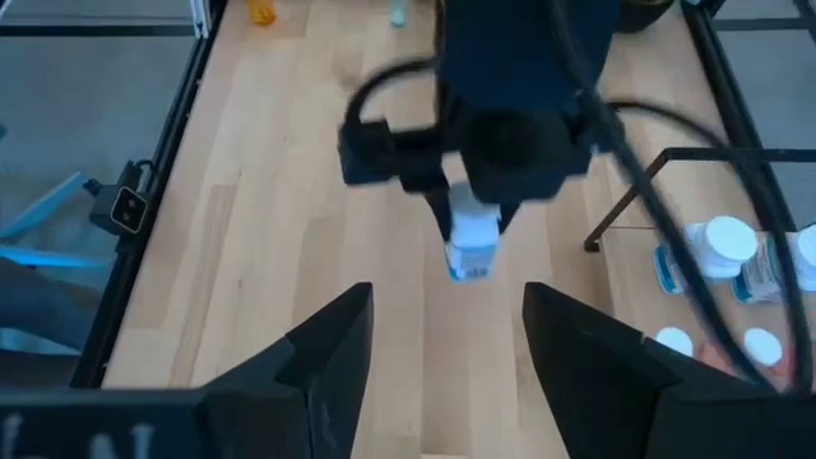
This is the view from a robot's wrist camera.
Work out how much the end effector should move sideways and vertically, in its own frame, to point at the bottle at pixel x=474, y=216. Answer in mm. right: 38; down: 42
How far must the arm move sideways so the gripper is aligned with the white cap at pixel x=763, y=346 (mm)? right: 261
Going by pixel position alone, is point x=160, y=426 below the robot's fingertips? yes
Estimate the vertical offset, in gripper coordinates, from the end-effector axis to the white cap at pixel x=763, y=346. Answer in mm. down: 139
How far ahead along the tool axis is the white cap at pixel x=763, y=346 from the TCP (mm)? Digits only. 165
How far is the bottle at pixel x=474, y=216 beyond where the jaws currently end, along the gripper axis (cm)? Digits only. 18.5
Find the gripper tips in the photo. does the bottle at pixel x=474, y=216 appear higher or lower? higher
